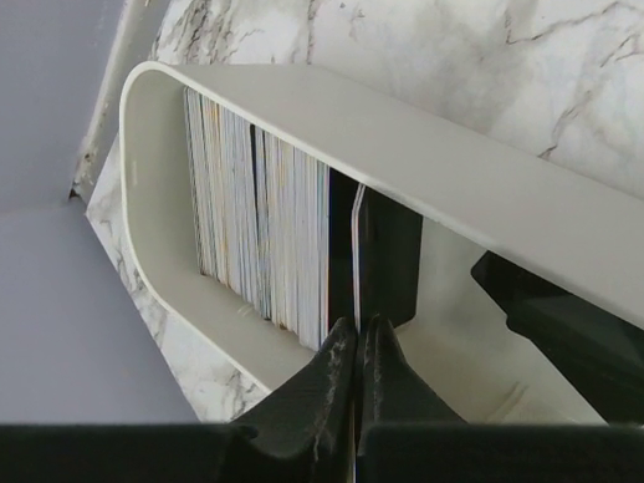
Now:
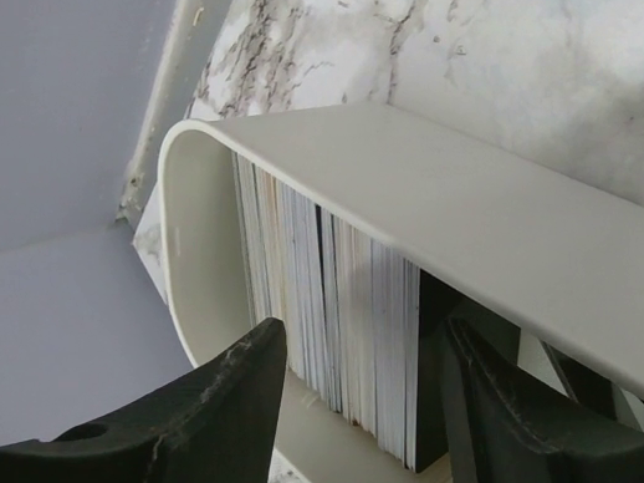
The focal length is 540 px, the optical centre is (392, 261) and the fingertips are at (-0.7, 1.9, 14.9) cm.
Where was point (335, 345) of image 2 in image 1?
[266, 256]
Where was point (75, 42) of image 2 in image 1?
[34, 17]
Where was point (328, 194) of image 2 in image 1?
[261, 116]
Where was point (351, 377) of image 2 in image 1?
[278, 285]
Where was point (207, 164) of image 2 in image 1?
[161, 103]
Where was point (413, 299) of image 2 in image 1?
[324, 202]
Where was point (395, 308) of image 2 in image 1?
[312, 212]
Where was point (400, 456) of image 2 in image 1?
[316, 347]
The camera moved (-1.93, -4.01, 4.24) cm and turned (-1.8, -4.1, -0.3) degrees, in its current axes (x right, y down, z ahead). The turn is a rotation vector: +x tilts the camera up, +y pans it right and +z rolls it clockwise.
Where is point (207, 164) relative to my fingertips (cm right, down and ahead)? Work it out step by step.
In image 1: (161, 103)
Lens distortion: small
With the camera's turn undone = (161, 103) rotated by (1.8, 4.1, 0.3) degrees = (204, 88)
Disparity in y = 88 − 164 = -76 px
Pixels from centre = 88 − 261 = -173 px
Depth = (focal length × move down − pixels from centre × move ahead) ÷ disparity = (540 × (-4.01) − (-173) × 4.24) ÷ (-76) = (-2165.4 − (-733.52)) ÷ (-76) = -1431.88 ÷ (-76) = 18.8 cm
Right of the camera = (x − centre x) × depth ÷ focal length = (207 − 392) × 18.8 ÷ 540 = -6.4 cm
Down from the camera = (y − centre y) × depth ÷ focal length = (164 − 261) × 18.8 ÷ 540 = -3.4 cm
From the fingertips = (right, down, depth) − fingertips = (-6.4, -3.4, 18.8) − (-0.7, 1.9, 14.9) = (-5.7, -5.3, 3.9) cm
Would closing now pinch that exact spot? no
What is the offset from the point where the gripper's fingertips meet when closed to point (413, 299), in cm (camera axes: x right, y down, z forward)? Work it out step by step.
In image 1: (324, 202)
Lens distortion: small
With the camera's turn undone = (324, 202) rotated by (1.8, 4.1, 0.3) degrees = (363, 185)
Disparity in y = 185 − 299 = -114 px
Pixels from centre = 185 − 261 = -76 px
Depth = (focal length × move down − pixels from centre × move ahead) ÷ disparity = (540 × (-4.01) − (-76) × 4.24) ÷ (-114) = (-2165.4 − (-322.24)) ÷ (-114) = -1843.16 ÷ (-114) = 16.2 cm
Right of the camera = (x − centre x) × depth ÷ focal length = (413 − 392) × 16.2 ÷ 540 = 0.6 cm
Down from the camera = (y − centre y) × depth ÷ focal length = (299 − 261) × 16.2 ÷ 540 = 1.1 cm
From the fingertips = (right, down, depth) − fingertips = (0.6, 1.1, 16.2) − (-0.7, 1.9, 14.9) = (1.3, -0.8, 1.3) cm
Would closing now pinch that exact spot? maybe
